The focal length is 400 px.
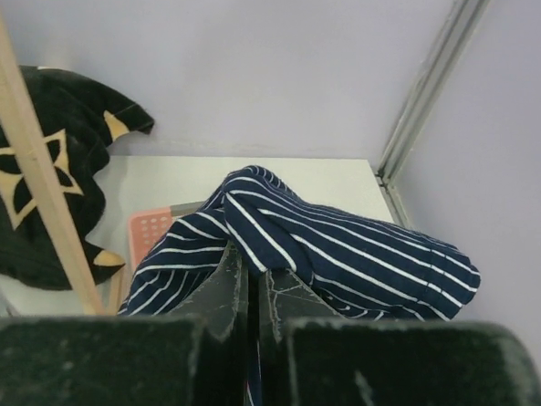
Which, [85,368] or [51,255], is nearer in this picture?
[85,368]

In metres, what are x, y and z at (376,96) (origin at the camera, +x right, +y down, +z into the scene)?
(0.202, -0.205, 0.759)

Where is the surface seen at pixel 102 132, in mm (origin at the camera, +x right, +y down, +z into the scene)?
(-292, -122, 675)

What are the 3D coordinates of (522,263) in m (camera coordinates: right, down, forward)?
(0.342, 0.082, 0.544)

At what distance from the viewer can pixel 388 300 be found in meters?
0.13

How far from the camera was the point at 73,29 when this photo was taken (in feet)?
2.01

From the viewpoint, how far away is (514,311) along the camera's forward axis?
21.96 inches

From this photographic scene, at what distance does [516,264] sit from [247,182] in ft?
1.80

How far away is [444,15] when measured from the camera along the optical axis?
0.66m

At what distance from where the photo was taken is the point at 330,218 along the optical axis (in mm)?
137

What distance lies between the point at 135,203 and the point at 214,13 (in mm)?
345

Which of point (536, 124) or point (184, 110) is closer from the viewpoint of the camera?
point (536, 124)

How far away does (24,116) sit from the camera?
24.0cm

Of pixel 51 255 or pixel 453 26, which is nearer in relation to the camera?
pixel 51 255

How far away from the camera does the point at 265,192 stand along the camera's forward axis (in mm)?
136

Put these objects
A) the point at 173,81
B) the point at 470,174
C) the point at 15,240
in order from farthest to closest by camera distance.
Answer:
the point at 173,81 > the point at 470,174 > the point at 15,240

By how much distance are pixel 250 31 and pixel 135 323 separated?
0.68 meters

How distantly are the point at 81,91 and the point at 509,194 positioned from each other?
67.0 centimetres

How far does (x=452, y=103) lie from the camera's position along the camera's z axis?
68.6 cm

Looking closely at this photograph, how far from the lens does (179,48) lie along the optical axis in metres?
0.65

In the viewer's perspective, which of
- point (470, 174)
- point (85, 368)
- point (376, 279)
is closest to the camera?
point (85, 368)

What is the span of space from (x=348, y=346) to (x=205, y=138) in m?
0.78

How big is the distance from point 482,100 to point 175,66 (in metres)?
0.50
